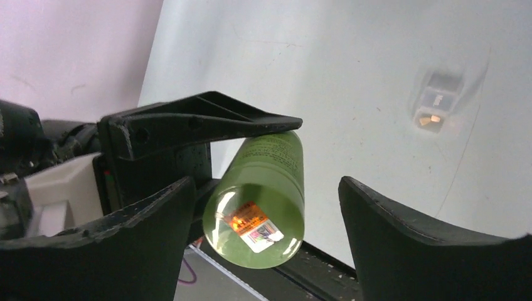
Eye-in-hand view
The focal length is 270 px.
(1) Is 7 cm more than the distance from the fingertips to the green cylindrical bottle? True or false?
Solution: true
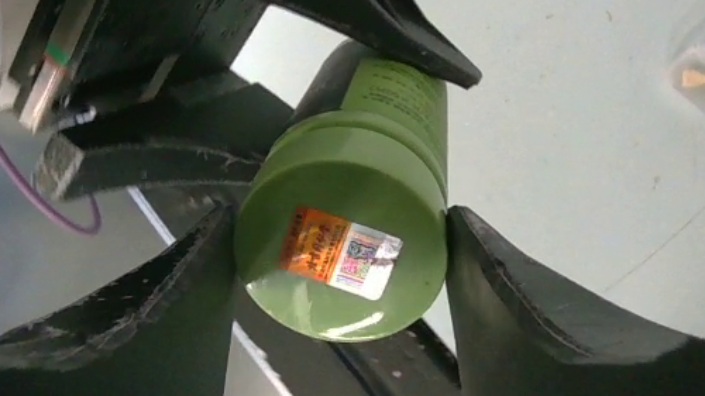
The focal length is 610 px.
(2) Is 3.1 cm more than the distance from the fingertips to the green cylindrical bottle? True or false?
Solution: true
